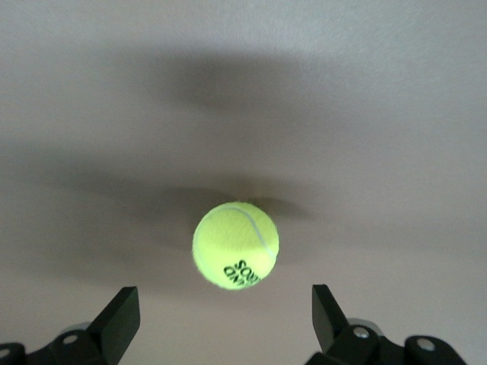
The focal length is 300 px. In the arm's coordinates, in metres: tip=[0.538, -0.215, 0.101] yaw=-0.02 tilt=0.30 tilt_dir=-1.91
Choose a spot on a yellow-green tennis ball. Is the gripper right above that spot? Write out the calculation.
Yellow-green tennis ball: pixel (236, 239)
Spot straight below the gripper: (235, 244)
Error right in the picture ~ 0.001 m
Error up in the picture ~ 0.003 m
Picture right, in the arm's axes = (cos(yaw), sin(yaw)) = (cos(-0.02), sin(-0.02)) = (1.000, -0.020)
Picture up, in the arm's axes = (-sin(yaw), cos(yaw)) = (0.020, 1.000)
Move = error right * picture right + error up * picture up = 0.001 * (1.000, -0.020) + 0.003 * (0.020, 1.000) = (0.001, 0.003) m
Goal = tip + move = (0.538, -0.215) + (0.001, 0.003) = (0.539, -0.212) m
Length of the move = sqrt(0.001**2 + 0.003**2) = 0.003 m
Lined up (within 0.02 m)? 0.003 < 0.02, so yes
